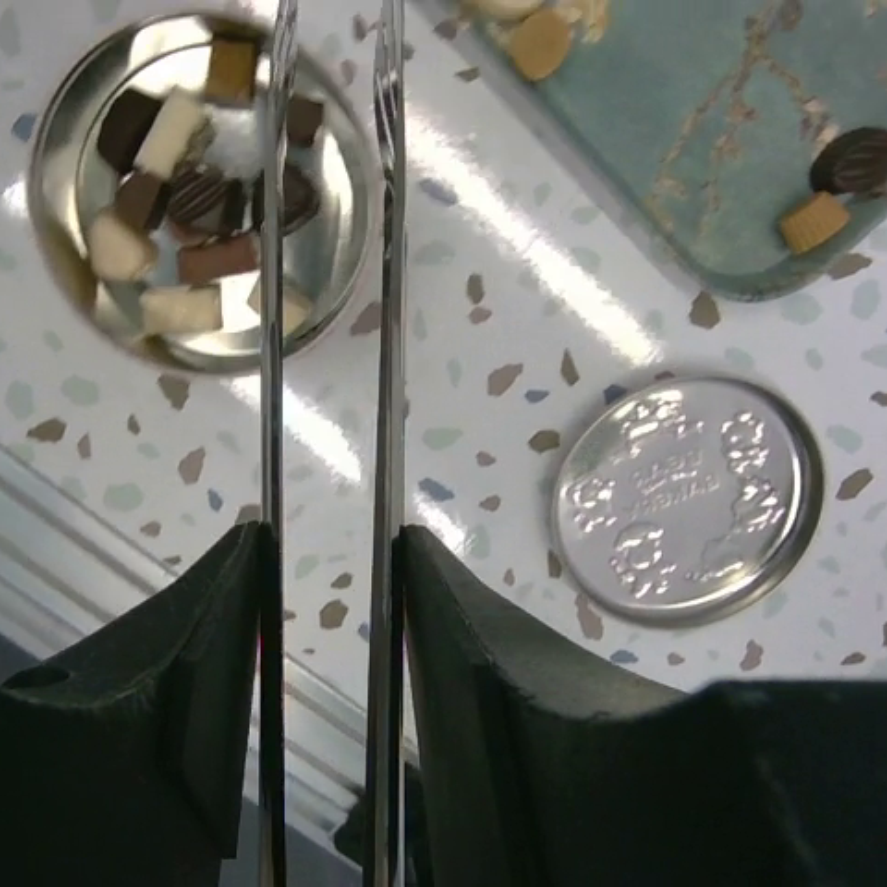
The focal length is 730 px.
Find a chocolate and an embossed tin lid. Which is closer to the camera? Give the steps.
Chocolate: pixel (860, 157), depth ≈ 30.9 cm
Embossed tin lid: pixel (690, 494), depth ≈ 37.4 cm
Compare the depths: 30.9 < 37.4
Closer to the camera: chocolate
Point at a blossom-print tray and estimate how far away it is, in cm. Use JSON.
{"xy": [703, 106], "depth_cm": 31.6}
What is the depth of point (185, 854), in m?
0.07
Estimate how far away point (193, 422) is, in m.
0.36
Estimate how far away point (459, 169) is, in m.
0.33
